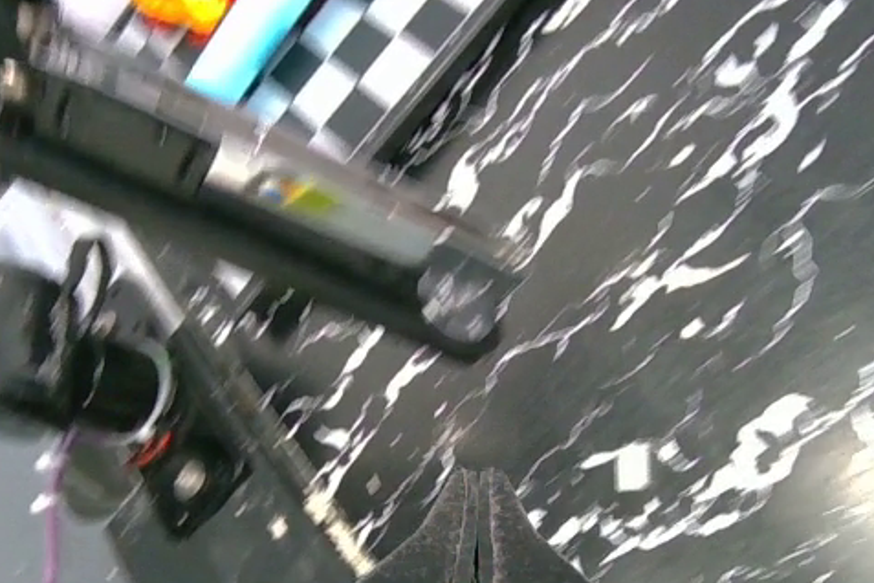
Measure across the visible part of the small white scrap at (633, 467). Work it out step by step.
True span ~ 2.2 cm
Edges: (633, 444), (633, 492)
Apparent span = 492 - 444 = 48 px
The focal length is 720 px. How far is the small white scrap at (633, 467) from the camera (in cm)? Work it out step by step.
Depth = focal length * true span / apparent span = 720 * 2.2 / 48 = 33.0 cm
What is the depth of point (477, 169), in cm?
40.7
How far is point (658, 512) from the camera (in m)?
0.320
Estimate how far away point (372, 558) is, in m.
0.376
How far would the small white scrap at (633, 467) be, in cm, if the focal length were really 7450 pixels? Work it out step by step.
Depth = focal length * true span / apparent span = 7450 * 2.2 / 48 = 341.5 cm
